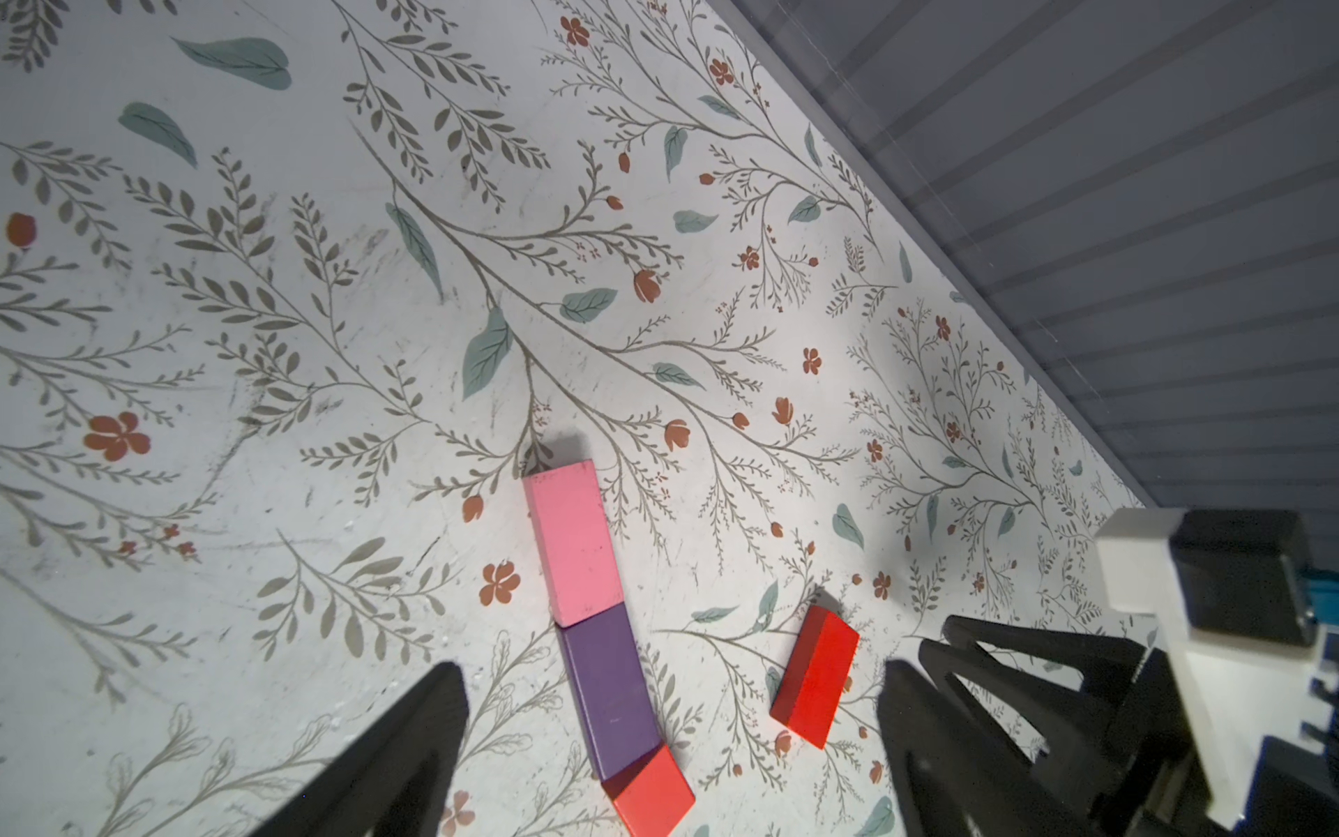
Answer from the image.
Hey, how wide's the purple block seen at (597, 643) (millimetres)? 29 mm.
